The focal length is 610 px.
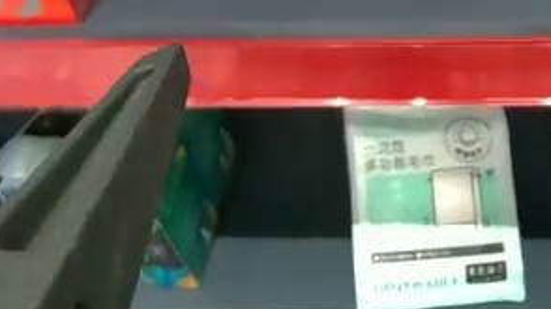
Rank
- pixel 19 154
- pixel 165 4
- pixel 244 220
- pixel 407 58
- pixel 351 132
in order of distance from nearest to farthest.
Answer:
1. pixel 407 58
2. pixel 165 4
3. pixel 19 154
4. pixel 351 132
5. pixel 244 220

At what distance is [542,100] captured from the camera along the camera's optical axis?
32.1 centimetres

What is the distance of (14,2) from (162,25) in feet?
0.256

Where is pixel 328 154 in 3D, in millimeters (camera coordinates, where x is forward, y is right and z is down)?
(734, 67, 0)

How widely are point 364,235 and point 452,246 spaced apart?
8.8cm

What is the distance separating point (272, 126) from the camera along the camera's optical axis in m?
0.771

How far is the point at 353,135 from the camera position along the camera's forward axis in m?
0.615

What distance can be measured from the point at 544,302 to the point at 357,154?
241 mm

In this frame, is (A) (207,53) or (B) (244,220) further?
(B) (244,220)

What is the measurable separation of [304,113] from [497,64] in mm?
472

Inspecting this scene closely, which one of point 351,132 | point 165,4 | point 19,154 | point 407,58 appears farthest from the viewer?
point 351,132

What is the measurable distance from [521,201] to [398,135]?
182 mm

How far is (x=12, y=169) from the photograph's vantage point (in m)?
0.551

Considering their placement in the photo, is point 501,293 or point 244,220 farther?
point 244,220

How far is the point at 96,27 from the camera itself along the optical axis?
35.2 centimetres

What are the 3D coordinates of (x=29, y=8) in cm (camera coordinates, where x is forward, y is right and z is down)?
(35.0, -13.0, -8.0)

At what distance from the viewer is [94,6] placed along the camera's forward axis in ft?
1.193

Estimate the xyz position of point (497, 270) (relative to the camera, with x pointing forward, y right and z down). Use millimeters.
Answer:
(590, 220, 116)

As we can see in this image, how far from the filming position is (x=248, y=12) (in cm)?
34.1

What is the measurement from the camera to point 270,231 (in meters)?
0.689

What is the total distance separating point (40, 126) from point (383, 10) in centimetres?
37.2

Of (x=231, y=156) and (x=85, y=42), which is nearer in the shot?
(x=85, y=42)

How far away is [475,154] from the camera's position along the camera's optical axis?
59.7 centimetres
